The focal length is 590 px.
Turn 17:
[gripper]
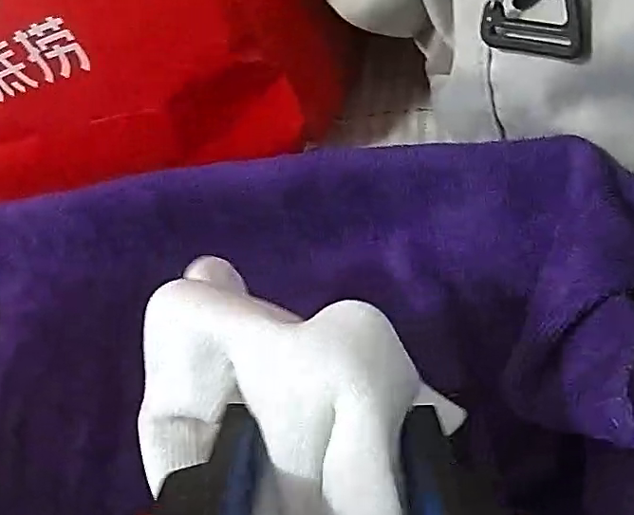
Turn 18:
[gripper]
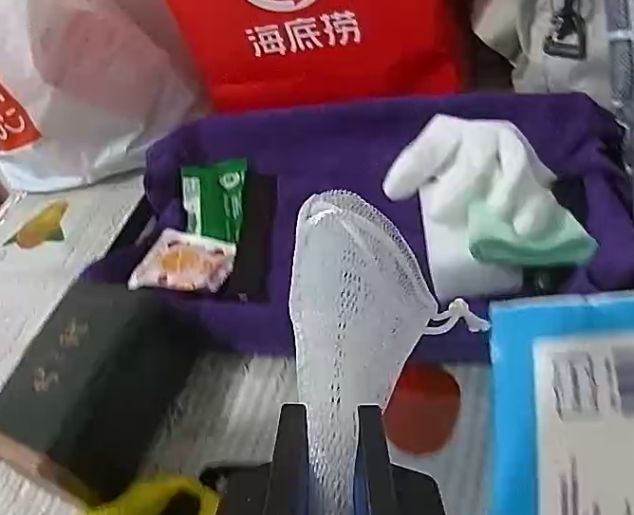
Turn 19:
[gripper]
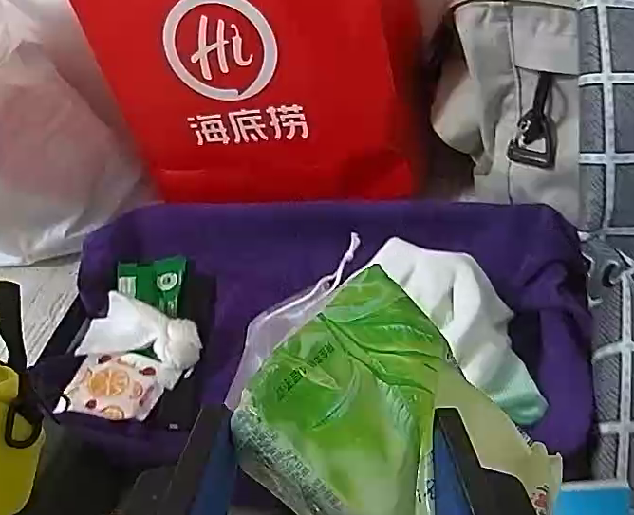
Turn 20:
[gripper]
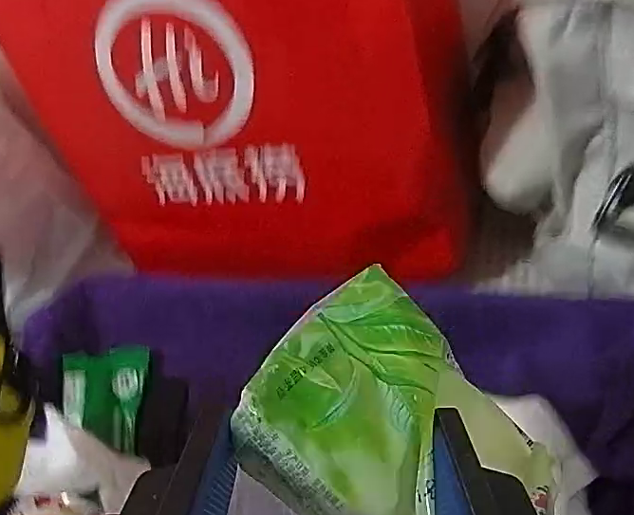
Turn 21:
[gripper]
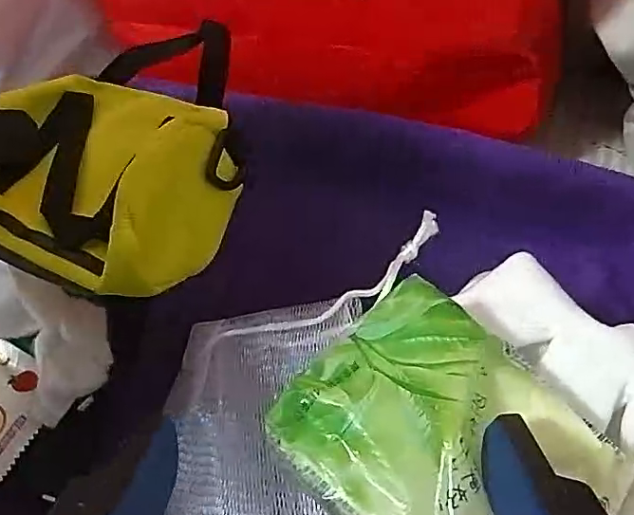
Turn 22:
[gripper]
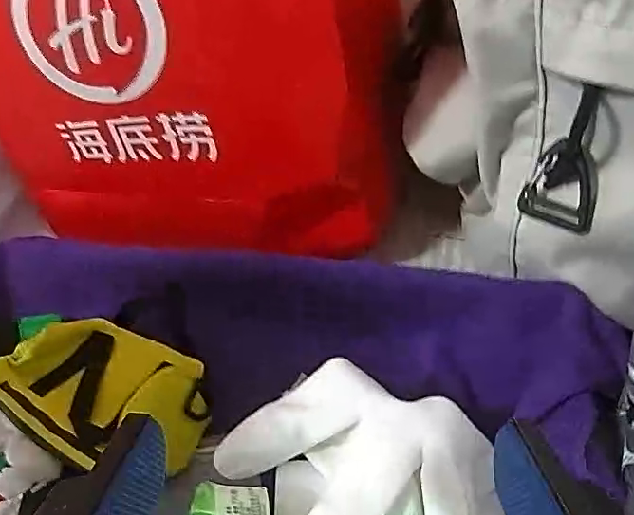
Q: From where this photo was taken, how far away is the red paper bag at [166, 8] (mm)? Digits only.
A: 219
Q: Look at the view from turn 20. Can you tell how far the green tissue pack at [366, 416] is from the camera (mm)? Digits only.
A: 123
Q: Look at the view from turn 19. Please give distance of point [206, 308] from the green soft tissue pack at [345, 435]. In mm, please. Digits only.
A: 302
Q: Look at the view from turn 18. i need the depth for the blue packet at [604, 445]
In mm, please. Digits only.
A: 186
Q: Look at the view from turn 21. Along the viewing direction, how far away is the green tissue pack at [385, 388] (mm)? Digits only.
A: 128
